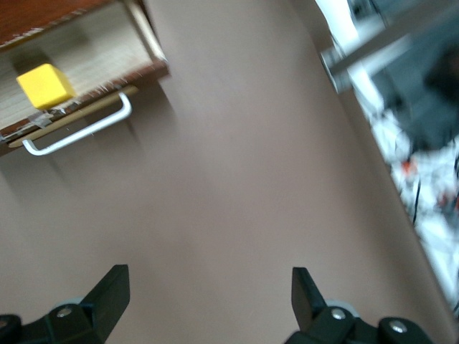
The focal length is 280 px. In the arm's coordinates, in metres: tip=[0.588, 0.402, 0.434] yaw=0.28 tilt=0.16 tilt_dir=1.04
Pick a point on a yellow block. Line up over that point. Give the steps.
Yellow block: pixel (46, 86)
Going straight down, the gripper lands at: (201, 199)
Offset right in the picture ≈ -0.221 m
Offset up in the picture ≈ 0.187 m
Picture right, in the arm's axes = (cos(yaw), sin(yaw)) = (cos(0.28), sin(0.28)) = (0.961, 0.276)
Picture up, in the arm's axes = (-sin(yaw), cos(yaw)) = (-0.276, 0.961)
Move = offset right · picture right + offset up · picture up = -0.221 · (0.961, 0.276) + 0.187 · (-0.276, 0.961) = (-0.264, 0.119) m
New position = tip + move = (0.588, 0.402) + (-0.264, 0.119) = (0.324, 0.521) m
Length of the move = √((-0.264)² + 0.119²) = 0.290 m
Lined up to begin with (within 0.02 m)? 0.290 ≥ 0.02, so no
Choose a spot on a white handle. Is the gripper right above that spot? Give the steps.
White handle: pixel (125, 111)
Going straight down, the gripper lands at: (201, 199)
Offset right in the picture ≈ -0.120 m
Offset up in the picture ≈ 0.157 m
Picture right, in the arm's axes = (cos(yaw), sin(yaw)) = (cos(0.28), sin(0.28)) = (0.961, 0.276)
Picture up, in the arm's axes = (-sin(yaw), cos(yaw)) = (-0.276, 0.961)
Move = offset right · picture right + offset up · picture up = -0.120 · (0.961, 0.276) + 0.157 · (-0.276, 0.961) = (-0.159, 0.118) m
New position = tip + move = (0.588, 0.402) + (-0.159, 0.118) = (0.429, 0.520) m
Length of the move = √((-0.159)² + 0.118²) = 0.198 m
Lined up (within 0.02 m)? 0.198 ≥ 0.02, so no
